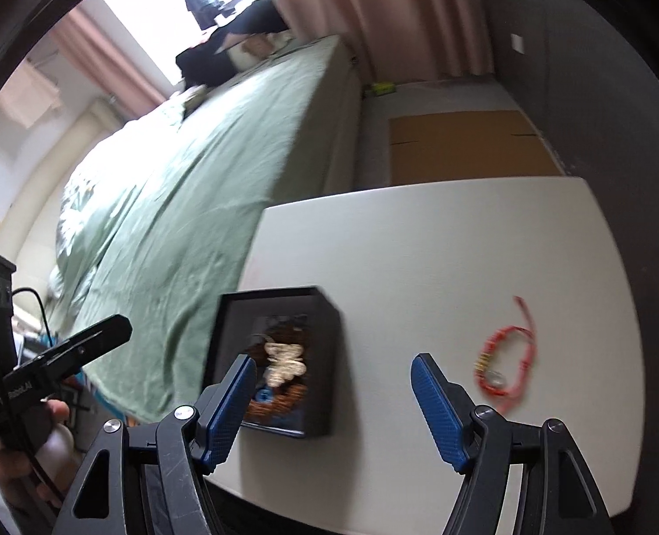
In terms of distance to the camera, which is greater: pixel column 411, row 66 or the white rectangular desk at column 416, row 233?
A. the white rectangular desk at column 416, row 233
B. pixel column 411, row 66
B
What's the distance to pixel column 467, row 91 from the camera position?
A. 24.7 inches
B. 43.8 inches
B
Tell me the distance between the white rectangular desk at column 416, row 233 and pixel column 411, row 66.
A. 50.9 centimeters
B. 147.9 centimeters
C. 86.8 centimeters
B
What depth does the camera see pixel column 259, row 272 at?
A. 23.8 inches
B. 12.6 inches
B
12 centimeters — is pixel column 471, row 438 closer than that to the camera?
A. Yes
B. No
A
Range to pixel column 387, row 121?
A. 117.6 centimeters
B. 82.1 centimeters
A
